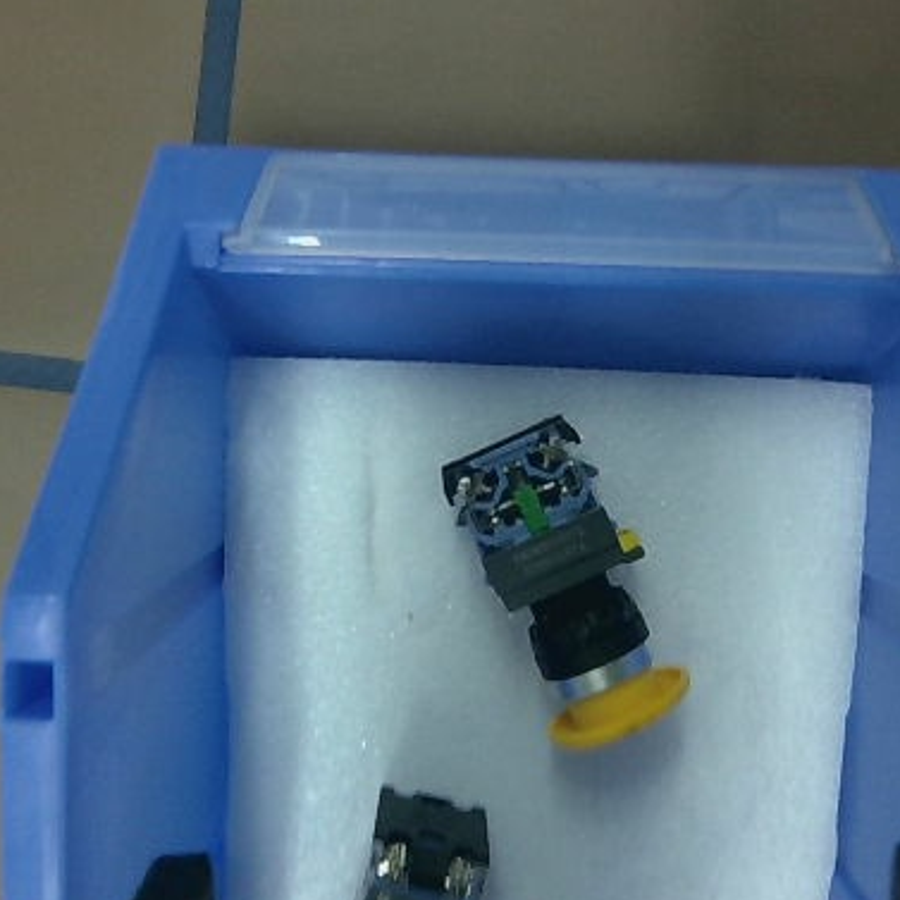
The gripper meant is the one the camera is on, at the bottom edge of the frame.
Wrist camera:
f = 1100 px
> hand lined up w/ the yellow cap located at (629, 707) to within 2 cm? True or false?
false
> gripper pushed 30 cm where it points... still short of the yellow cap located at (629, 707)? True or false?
false
